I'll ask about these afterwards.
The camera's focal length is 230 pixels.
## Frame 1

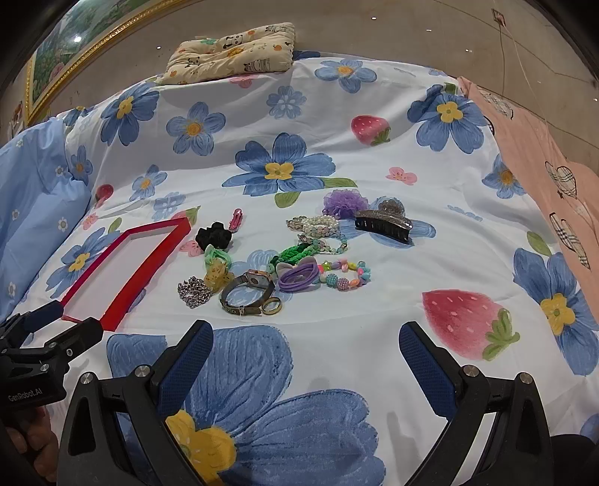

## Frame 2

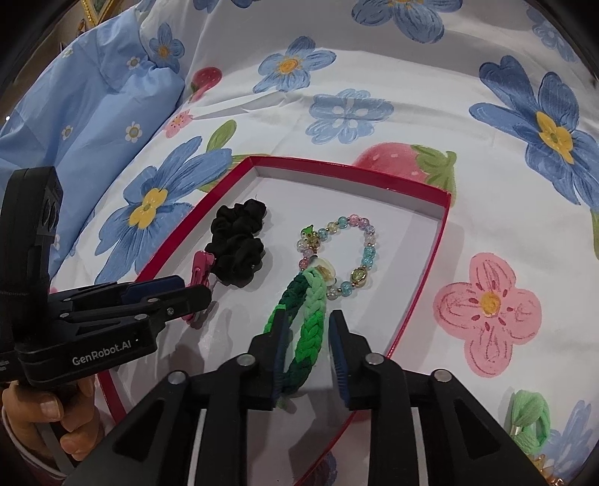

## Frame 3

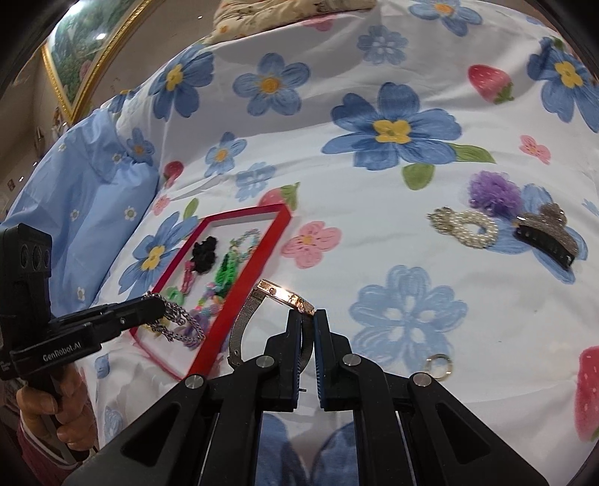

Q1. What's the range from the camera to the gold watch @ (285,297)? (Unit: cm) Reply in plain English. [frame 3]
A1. Measured from the camera, the gold watch @ (285,297) is 12.7 cm away.

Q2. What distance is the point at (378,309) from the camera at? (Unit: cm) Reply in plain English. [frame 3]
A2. The distance between the lens and the point at (378,309) is 20.8 cm.

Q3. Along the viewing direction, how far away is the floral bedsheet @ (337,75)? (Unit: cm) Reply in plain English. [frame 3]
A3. The floral bedsheet @ (337,75) is at a depth of 38.8 cm.

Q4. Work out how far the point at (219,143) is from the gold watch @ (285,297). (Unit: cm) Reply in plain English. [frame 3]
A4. The distance from the point at (219,143) to the gold watch @ (285,297) is 59.1 cm.

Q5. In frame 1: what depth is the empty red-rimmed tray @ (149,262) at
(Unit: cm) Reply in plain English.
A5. The empty red-rimmed tray @ (149,262) sits 31.1 cm from the camera.

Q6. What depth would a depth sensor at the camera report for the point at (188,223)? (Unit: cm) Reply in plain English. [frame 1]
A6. The range from the camera to the point at (188,223) is 42.3 cm.

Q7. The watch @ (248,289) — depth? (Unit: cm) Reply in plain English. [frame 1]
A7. The depth of the watch @ (248,289) is 27.7 cm.

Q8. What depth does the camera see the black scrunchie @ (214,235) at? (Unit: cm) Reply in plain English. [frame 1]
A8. From the lens, the black scrunchie @ (214,235) is about 35.4 cm away.

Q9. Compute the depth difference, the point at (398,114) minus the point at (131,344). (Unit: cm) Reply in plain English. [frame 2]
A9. The additional distance from the camera to the point at (398,114), beyond the point at (131,344), is 13.8 cm.

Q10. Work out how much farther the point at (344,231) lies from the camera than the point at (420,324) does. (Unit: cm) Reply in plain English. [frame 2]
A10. Measured from the camera, the point at (344,231) sits behind the point at (420,324) by 5.1 cm.

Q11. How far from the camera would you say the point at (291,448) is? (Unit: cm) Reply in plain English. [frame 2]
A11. The estimated depth of the point at (291,448) from the camera is 10.0 cm.

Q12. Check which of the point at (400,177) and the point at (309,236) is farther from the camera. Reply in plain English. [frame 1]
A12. Between the point at (400,177) and the point at (309,236), the greater distance from the camera belongs to the point at (400,177).

